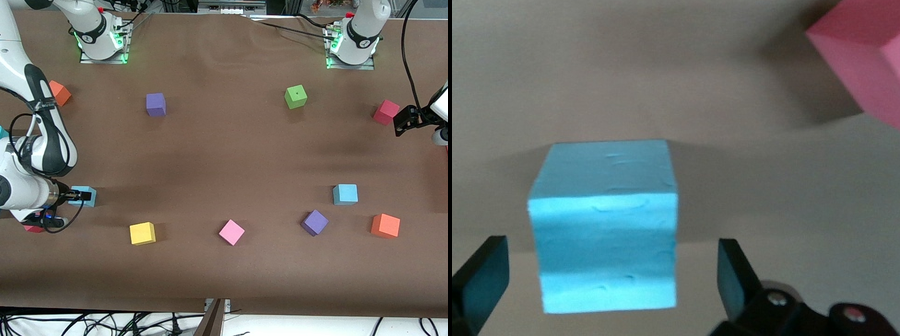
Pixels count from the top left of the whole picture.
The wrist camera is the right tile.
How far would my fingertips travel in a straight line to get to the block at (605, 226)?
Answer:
0.022 meters.
